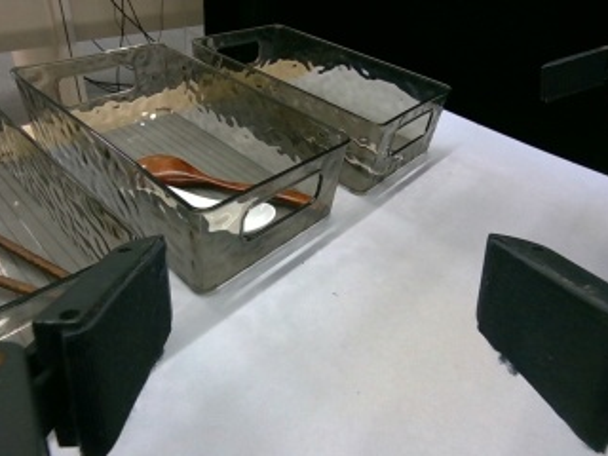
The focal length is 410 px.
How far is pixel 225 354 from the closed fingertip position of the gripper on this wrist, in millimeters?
166

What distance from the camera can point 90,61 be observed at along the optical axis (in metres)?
0.39

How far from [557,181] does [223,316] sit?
1.381 ft

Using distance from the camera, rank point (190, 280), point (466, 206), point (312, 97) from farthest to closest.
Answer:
point (466, 206) > point (312, 97) > point (190, 280)

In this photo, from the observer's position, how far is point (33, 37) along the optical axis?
4.142 feet

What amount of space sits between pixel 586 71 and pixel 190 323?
1.022 feet

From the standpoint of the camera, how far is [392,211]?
15.45 inches

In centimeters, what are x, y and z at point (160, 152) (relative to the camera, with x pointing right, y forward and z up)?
(-14.4, 40.9, 7.5)

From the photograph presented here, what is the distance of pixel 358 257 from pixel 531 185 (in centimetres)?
25.9

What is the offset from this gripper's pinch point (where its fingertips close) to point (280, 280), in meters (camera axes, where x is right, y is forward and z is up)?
(-0.024, 0.193, -0.031)

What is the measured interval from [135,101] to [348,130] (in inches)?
9.54

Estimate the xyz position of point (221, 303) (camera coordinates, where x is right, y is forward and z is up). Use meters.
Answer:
(-0.057, 0.283, -0.052)

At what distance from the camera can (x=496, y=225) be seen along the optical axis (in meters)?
0.40

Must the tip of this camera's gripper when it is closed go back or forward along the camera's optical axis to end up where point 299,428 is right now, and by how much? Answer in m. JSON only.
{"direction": "forward", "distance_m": 0.112}

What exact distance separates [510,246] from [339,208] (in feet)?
0.97

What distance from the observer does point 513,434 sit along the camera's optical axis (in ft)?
0.79

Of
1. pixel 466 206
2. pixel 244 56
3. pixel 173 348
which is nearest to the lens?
pixel 173 348

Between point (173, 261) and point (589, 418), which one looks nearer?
point (589, 418)

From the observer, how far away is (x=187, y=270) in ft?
0.91

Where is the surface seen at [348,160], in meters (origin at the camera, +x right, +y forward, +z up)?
(0.042, 0.393, 0.064)

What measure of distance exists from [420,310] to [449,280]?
4.6 centimetres

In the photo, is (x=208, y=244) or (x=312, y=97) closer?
(x=208, y=244)

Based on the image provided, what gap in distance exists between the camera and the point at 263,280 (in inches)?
11.98

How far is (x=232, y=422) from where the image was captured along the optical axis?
0.22 metres

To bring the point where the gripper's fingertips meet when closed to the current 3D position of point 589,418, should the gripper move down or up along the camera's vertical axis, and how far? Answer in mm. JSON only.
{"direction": "down", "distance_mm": 26}

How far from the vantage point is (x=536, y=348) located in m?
0.08

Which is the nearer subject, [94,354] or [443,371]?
[94,354]
